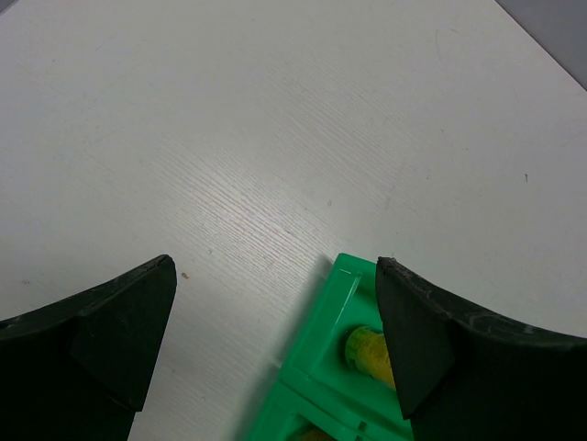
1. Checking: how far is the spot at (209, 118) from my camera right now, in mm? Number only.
332
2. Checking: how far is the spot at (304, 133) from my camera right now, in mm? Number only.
356
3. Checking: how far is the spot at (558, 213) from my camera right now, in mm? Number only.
436
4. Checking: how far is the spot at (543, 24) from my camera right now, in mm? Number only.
444
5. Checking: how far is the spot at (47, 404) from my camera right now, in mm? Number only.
72
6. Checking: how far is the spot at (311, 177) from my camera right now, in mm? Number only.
352
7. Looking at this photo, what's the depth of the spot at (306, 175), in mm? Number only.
352
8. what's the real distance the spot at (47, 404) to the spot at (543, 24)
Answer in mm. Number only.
596
